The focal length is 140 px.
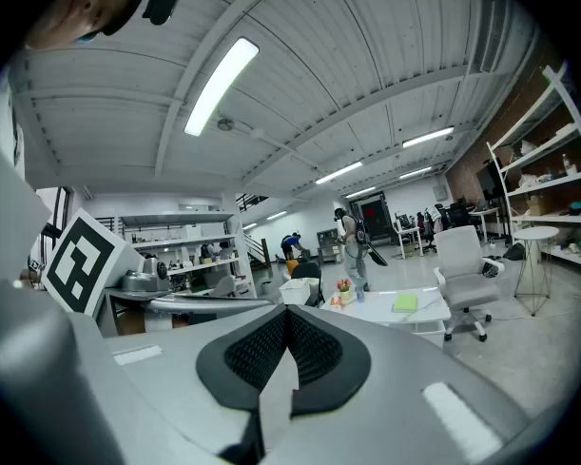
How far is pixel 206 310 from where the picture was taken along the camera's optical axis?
88 millimetres

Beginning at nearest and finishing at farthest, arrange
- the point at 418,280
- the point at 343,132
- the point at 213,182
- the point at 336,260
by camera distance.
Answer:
the point at 418,280
the point at 343,132
the point at 213,182
the point at 336,260

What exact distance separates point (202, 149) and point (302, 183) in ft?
10.043

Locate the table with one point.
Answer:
[431, 313]

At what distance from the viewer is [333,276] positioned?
362.3cm

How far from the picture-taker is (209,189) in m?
2.930

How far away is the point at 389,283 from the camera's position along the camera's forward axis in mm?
2185

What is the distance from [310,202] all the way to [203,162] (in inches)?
149.37

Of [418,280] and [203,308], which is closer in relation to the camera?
[203,308]

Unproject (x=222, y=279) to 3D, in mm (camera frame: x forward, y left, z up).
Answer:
(1951, 998, -690)

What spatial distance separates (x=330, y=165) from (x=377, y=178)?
256.9 cm

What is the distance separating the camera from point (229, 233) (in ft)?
9.631

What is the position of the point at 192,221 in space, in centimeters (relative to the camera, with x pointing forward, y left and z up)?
(228.1, 175.9, 21.0)

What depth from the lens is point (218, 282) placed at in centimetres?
205.1

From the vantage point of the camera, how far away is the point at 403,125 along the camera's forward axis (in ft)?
6.956

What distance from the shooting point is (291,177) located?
390.7 cm

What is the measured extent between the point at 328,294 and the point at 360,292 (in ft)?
5.170

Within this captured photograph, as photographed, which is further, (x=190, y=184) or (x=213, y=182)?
(x=213, y=182)
